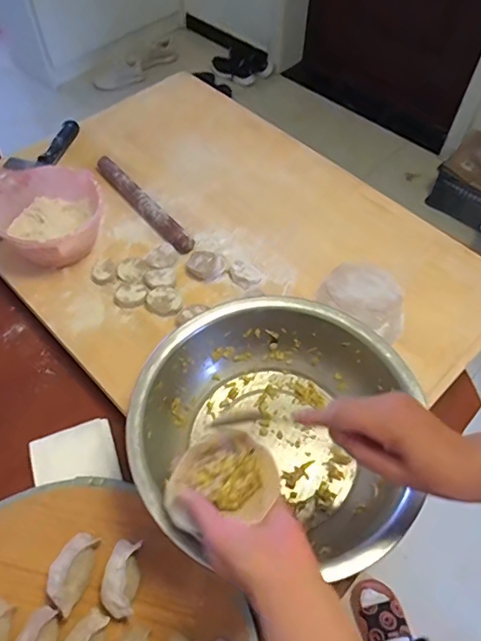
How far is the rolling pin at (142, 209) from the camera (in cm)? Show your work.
Edge pixels: (98, 159), (190, 251)
Real span ≈ 20.7 cm
Span in the image = √((190 − 98)² + (251 − 159)²) = 130 px
Focal length ≈ 490 px
Distance from the camera = focal length × real span / span in the image = 490 × 20.7 / 130 = 78.0 cm
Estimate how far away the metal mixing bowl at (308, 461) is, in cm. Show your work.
Edge pixels: (130, 402), (423, 402)
Real span ≈ 32.2 cm
Span in the image = 423 − 130 = 293 px
Distance from the camera = focal length × real span / span in the image = 490 × 32.2 / 293 = 53.8 cm
